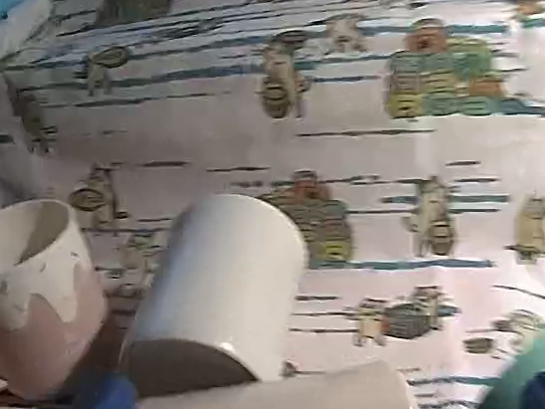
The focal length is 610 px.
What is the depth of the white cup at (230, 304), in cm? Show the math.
Real size ≈ 6.9 cm
Edges: (151, 286), (291, 318)
Size in pixels = sqrt((291 - 151)^2 + (318 - 286)^2) = 144 px
Distance = focal length * real size / size in pixels = 610 * 6.9 / 144 = 29.2 cm
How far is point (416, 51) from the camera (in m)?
0.358
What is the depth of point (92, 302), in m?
0.318
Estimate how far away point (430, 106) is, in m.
0.370
